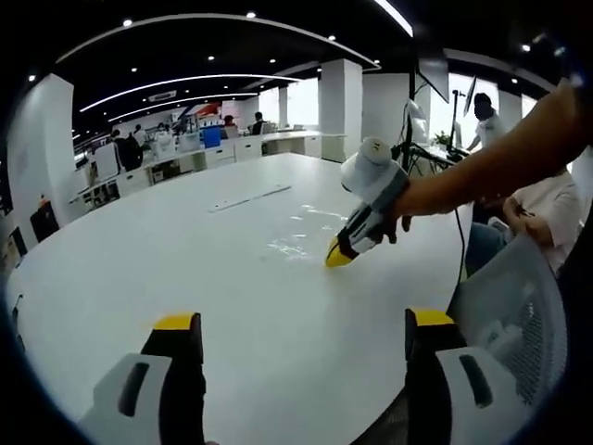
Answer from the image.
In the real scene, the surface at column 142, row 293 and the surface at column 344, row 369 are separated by 34.5 cm, point to point.
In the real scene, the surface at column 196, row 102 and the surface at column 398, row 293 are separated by 730.9 cm, point to point.
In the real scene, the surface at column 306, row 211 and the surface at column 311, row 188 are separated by 18.6 cm, point to point.
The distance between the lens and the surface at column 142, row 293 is 24.8 cm.
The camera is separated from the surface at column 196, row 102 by 493.5 cm.
